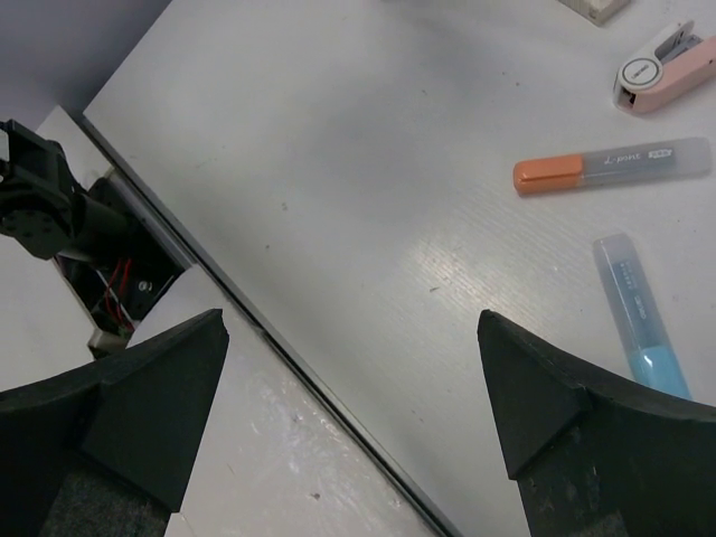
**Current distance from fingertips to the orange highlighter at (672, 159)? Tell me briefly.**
About 9.9 inches from the orange highlighter at (672, 159).

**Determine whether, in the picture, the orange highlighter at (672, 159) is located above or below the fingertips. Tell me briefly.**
The orange highlighter at (672, 159) appears above the fingertips in the picture.

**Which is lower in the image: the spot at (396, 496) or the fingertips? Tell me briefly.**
The spot at (396, 496) is lower in the image.

